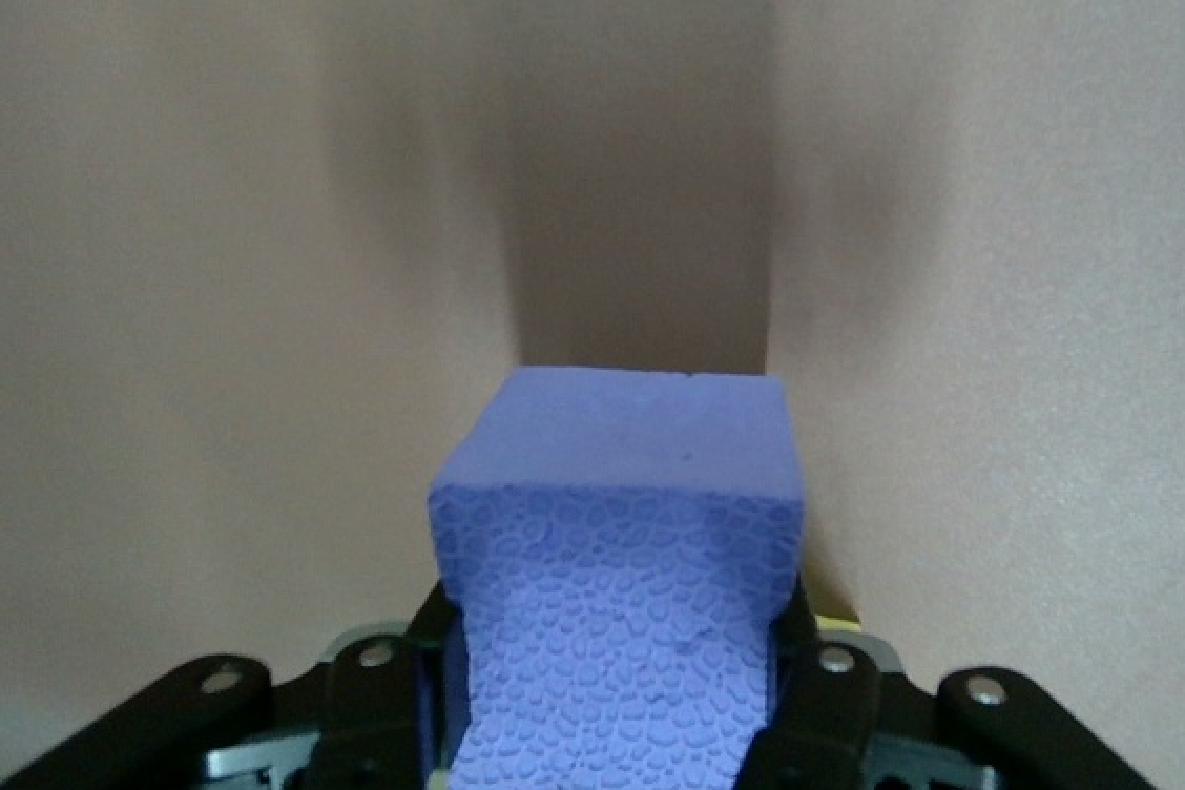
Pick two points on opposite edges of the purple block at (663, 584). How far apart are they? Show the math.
Actual size ~ 5.6 cm
Endpoints: (444, 584), (793, 584)
Size in the image = 793 - 444 = 349 px
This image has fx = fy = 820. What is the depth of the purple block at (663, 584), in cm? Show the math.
Distance = focal length * actual size / size in the image = 820 * 5.6 / 349 = 13.2 cm
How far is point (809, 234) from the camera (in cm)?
18.9
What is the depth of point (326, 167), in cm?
21.7
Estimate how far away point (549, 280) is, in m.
0.209
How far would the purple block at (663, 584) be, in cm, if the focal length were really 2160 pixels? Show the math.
Distance = focal length * actual size / size in the image = 2160 * 5.6 / 349 = 34.7 cm
